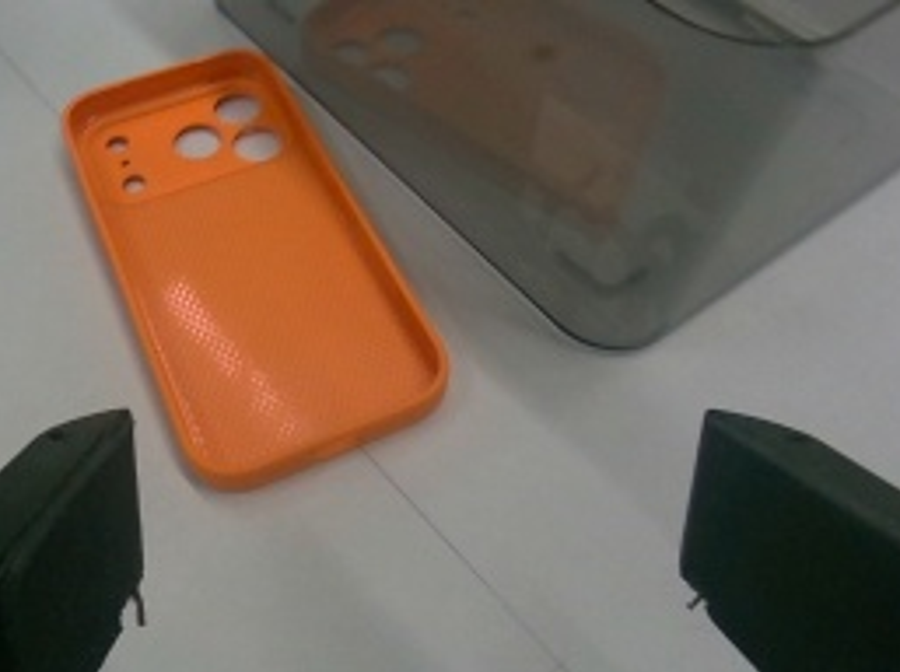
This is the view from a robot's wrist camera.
Operator: Suppose the box at pixel x=621, y=145 gets flicked horizontally so it leaves the picture as soon as possible. Does it go right or left?
Robot: Right
Operator: If the case at pixel x=257, y=264 were knocked straight sideways toward the farther of the photo's left and right edges, which edge would it head for, left or right?
Robot: Right
